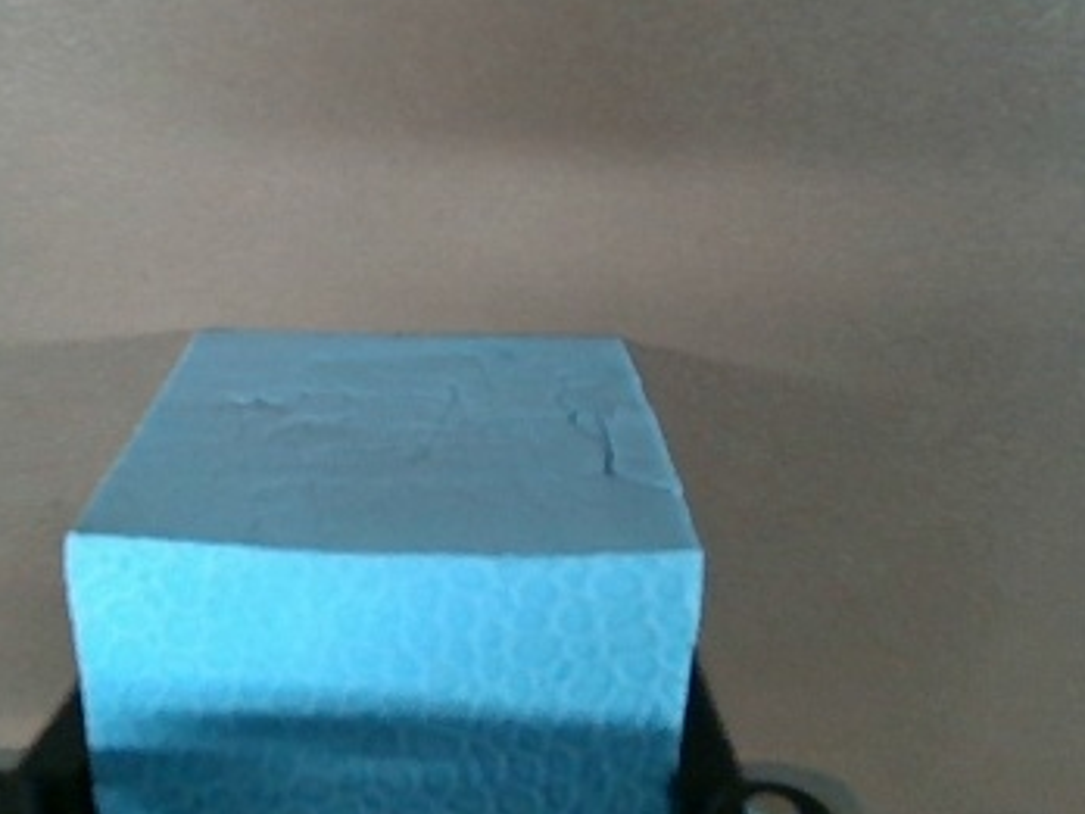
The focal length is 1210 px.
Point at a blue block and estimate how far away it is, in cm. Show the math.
Location: (388, 572)
Opposite edges: (82, 673), (687, 673)
Size in pixels = 687 − 82 = 605 px
Actual size ≈ 5.8 cm
Distance from the camera = focal length × actual size ÷ size in pixels = 1210 × 5.8 ÷ 605 = 11.6 cm
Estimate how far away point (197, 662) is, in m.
0.115
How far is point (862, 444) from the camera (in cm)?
17.3
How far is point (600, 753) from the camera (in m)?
0.118
